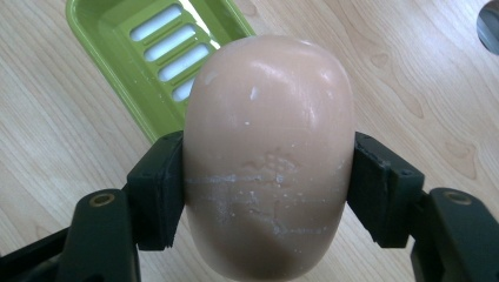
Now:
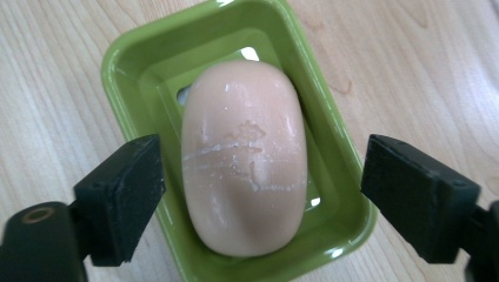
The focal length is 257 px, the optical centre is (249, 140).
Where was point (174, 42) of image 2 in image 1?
out of view
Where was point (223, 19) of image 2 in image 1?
out of view
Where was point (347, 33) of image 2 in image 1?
out of view
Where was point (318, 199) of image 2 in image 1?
hidden
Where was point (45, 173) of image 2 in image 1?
[38, 124]
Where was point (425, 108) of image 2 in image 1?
[316, 14]
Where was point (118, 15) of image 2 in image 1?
out of view
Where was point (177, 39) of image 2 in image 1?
out of view
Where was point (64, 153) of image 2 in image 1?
[48, 106]
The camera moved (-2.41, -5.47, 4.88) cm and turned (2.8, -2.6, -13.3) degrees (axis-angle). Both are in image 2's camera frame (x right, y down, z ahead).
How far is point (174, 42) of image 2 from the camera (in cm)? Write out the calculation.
Same point in image 1: out of view, so can't triangulate
Estimated depth ≈ 12.5 cm
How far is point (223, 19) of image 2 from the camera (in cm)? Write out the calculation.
Same point in image 1: out of view, so can't triangulate
Estimated depth ≈ 12.3 cm
